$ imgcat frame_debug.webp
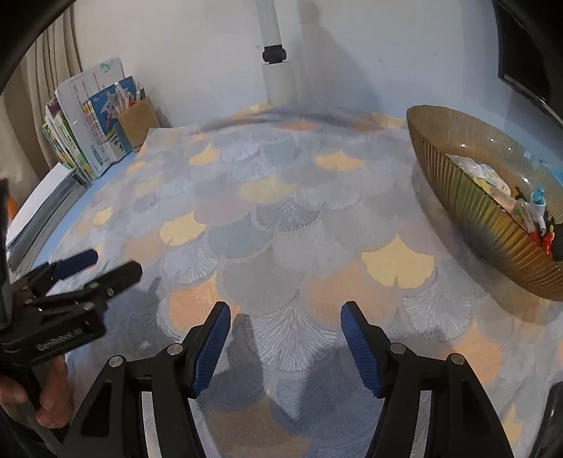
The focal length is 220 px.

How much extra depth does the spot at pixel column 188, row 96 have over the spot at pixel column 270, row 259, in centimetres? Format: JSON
{"estimate_cm": 21.8}
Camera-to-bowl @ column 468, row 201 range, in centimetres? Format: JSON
{"estimate_cm": 8.9}
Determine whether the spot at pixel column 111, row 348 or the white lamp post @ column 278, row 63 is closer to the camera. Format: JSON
{"estimate": "spot at pixel column 111, row 348"}
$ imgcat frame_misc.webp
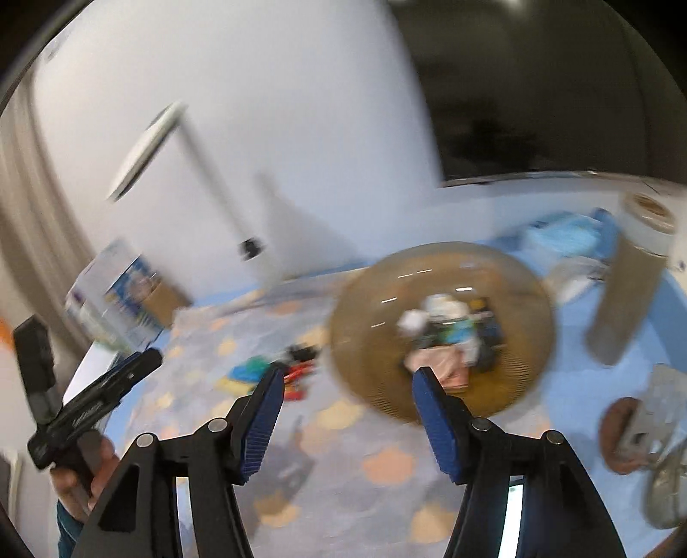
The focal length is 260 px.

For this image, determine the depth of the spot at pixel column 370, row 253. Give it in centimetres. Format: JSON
{"estimate_cm": 52.2}
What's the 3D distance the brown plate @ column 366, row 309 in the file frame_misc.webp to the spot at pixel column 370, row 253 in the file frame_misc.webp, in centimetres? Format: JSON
{"estimate_cm": 18.7}
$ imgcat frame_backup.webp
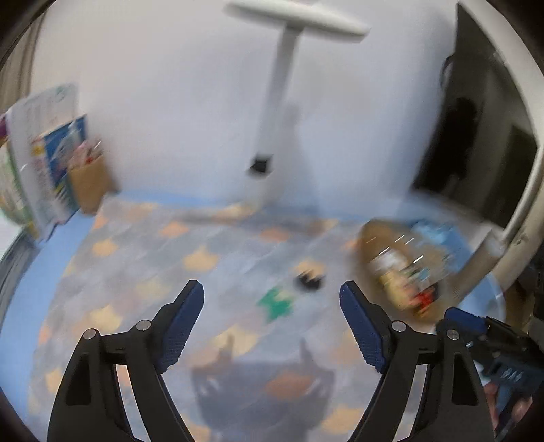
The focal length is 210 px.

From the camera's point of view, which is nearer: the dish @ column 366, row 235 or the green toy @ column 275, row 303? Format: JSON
{"estimate": "green toy"}
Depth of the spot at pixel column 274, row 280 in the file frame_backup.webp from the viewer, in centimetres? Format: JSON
{"estimate_cm": 33.2}
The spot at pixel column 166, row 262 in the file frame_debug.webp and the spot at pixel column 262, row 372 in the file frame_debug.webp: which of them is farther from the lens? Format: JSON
{"estimate": "spot at pixel column 166, row 262 in the file frame_debug.webp"}
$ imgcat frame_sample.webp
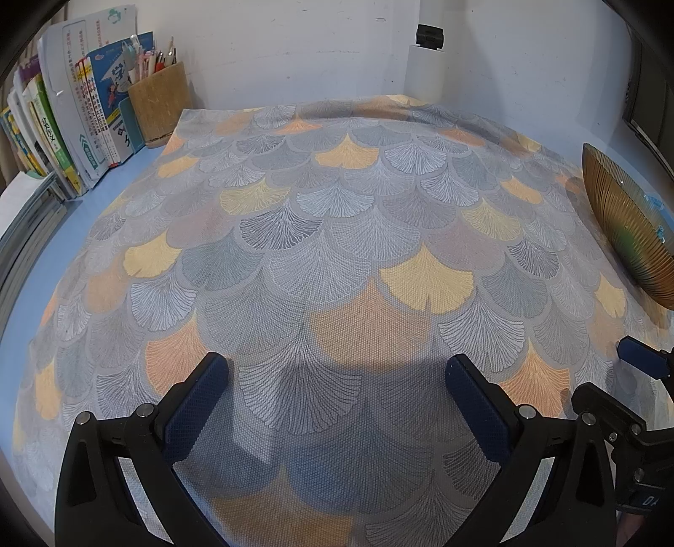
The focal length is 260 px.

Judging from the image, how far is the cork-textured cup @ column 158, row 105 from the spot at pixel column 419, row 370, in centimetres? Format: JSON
{"estimate_cm": 43.4}
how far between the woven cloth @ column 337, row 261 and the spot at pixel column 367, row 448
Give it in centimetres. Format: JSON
{"estimate_cm": 9.9}
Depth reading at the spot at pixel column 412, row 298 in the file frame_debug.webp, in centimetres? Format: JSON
{"estimate_cm": 12.2}
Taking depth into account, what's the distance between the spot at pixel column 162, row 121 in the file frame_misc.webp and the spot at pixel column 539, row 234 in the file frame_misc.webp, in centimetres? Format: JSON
{"estimate_cm": 56.6}
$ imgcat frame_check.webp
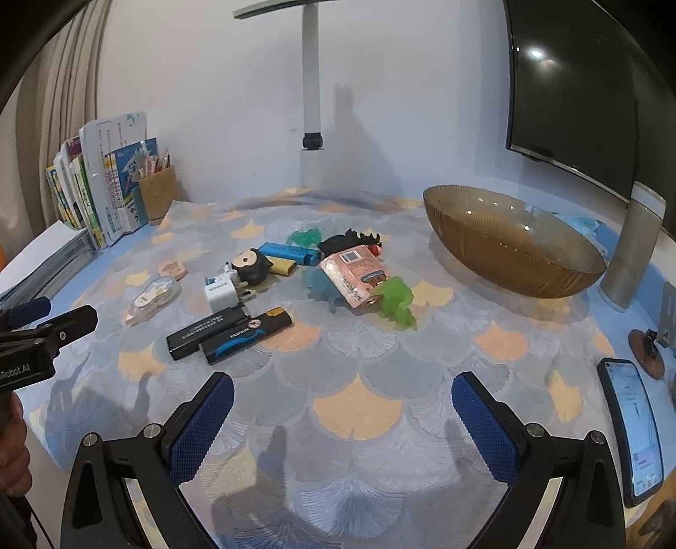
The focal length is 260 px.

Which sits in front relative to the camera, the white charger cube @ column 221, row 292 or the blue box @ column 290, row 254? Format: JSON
{"estimate": "white charger cube"}
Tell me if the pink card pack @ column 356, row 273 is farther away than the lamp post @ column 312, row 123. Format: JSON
{"estimate": false}
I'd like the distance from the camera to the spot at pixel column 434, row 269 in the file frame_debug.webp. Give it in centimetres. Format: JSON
{"estimate_cm": 13.1}
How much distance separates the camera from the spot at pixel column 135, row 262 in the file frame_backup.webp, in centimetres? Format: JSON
{"estimate_cm": 29.4}
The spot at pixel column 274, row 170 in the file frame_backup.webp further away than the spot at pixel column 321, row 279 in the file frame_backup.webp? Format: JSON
{"estimate": true}
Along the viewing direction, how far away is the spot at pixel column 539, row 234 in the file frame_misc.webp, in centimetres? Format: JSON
{"estimate_cm": 35.1}
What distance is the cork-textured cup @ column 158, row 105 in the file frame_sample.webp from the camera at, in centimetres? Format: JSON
{"estimate_cm": 24.4}
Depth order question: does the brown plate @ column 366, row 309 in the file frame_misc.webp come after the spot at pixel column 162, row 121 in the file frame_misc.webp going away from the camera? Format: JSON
{"estimate": true}
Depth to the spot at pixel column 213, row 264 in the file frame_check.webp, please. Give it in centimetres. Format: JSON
{"estimate_cm": 31.3}
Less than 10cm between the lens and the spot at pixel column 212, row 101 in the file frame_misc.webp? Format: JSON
{"estimate": false}
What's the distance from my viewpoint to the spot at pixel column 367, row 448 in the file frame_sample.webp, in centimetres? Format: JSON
{"estimate_cm": 9.0}
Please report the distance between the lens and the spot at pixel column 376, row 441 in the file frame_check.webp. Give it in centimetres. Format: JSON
{"estimate_cm": 14.1}
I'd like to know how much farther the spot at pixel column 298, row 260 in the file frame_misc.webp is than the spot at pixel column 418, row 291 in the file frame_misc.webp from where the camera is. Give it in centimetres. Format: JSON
{"estimate_cm": 17.0}
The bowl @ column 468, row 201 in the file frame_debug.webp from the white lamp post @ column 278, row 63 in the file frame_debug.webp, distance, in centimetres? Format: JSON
{"estimate_cm": 30.0}
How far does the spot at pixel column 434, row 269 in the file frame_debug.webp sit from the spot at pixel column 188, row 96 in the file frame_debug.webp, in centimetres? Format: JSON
{"estimate_cm": 55.2}
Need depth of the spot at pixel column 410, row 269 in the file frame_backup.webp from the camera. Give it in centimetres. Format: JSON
{"estimate_cm": 39.2}
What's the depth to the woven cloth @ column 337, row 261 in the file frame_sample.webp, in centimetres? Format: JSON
{"estimate_cm": 14.8}
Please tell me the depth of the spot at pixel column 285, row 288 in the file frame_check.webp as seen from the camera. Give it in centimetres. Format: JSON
{"estimate_cm": 26.8}
